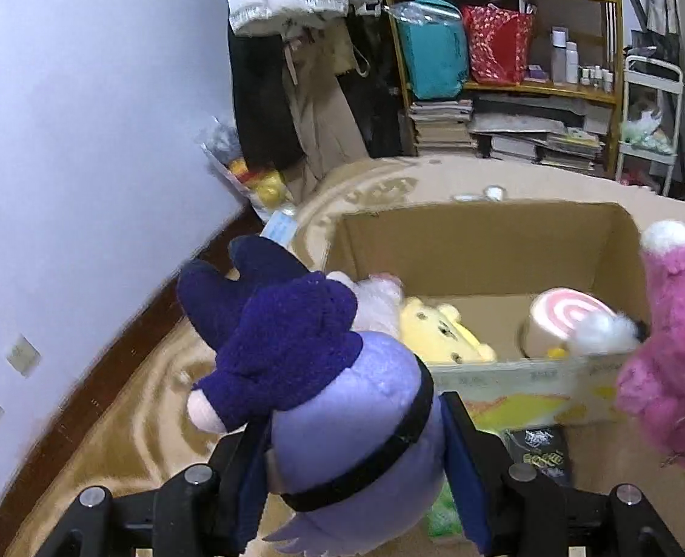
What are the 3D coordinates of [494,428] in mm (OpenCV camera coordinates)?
(107, 105, 234)

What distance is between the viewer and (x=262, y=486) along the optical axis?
8.5 centimetres

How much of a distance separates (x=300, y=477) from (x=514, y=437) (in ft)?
0.671

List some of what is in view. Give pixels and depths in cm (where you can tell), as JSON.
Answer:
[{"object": "yellow plush", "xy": [444, 329], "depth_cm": 27.7}, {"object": "purple wall", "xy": [32, 122]}, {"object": "open cardboard box", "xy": [487, 232], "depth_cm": 29.1}, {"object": "purple plush toy", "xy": [329, 408], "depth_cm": 9.2}, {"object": "black packet", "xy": [541, 450], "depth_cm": 21.5}, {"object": "cluttered bookshelf", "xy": [511, 74], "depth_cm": 91.7}]

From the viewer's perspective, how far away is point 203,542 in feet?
0.181

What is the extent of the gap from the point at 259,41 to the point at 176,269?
786mm

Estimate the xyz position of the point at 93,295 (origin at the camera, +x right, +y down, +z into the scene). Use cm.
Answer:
(-75.2, 3.7, 94.5)

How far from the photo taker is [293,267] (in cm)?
11.1

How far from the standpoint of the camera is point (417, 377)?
10.3 cm

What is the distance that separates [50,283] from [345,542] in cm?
109.9

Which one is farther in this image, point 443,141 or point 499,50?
point 443,141

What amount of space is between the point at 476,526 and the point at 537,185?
54.2cm

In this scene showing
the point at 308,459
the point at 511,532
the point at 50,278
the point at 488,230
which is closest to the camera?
the point at 511,532

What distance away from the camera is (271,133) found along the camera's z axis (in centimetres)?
107.9

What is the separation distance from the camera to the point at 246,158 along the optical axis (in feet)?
3.683

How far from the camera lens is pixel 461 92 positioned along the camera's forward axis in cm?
103.6

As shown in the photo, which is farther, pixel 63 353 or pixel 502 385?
pixel 63 353

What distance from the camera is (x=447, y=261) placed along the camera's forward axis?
318 millimetres
